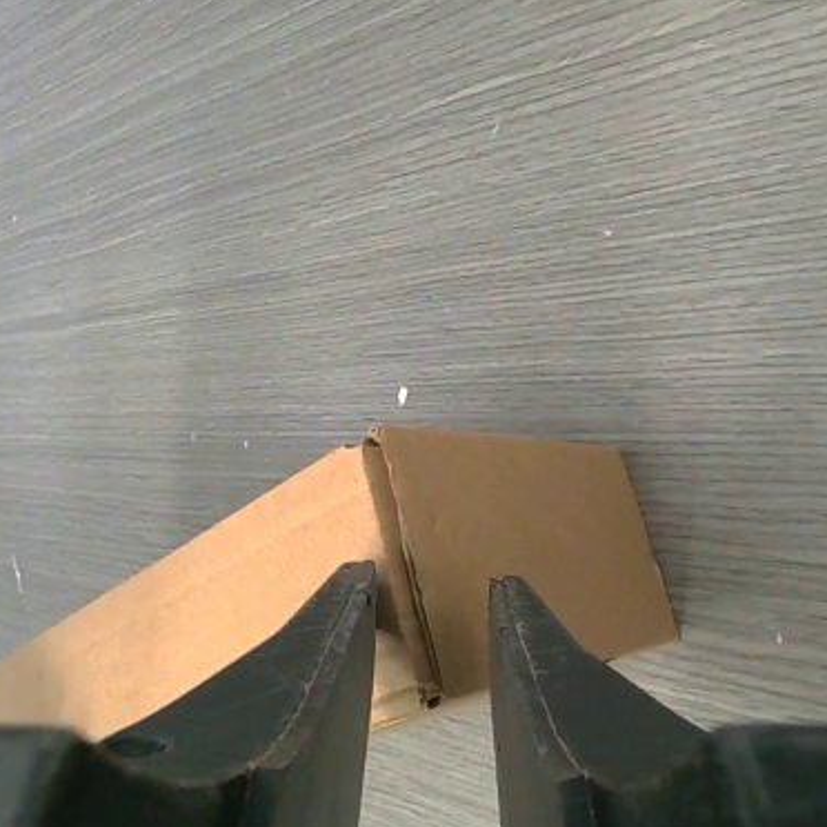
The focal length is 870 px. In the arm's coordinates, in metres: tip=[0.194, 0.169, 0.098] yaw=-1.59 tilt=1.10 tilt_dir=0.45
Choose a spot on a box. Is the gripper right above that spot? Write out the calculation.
Box: at (454, 512)
Going straight down, the gripper lands at: (440, 588)
Error right in the image ≈ -0.006 m
Error up in the image ≈ 0.014 m
Image right, in the arm's axes = (cos(yaw), sin(yaw)) = (cos(-1.59), sin(-1.59)) = (-0.019, -1.000)
Image up, in the arm's axes = (-sin(yaw), cos(yaw)) = (1.000, -0.019)
Move = error right × image right + error up × image up = -0.006 × (-0.019, -1.000) + 0.014 × (1.000, -0.019) = (0.014, 0.006) m
Goal = tip + move = (0.194, 0.169) + (0.014, 0.006) = (0.208, 0.175) m
Distance to move = √(0.014² + 0.006²) = 0.015 m
Lined up (within 0.02 m)? 0.015 < 0.02, so yes
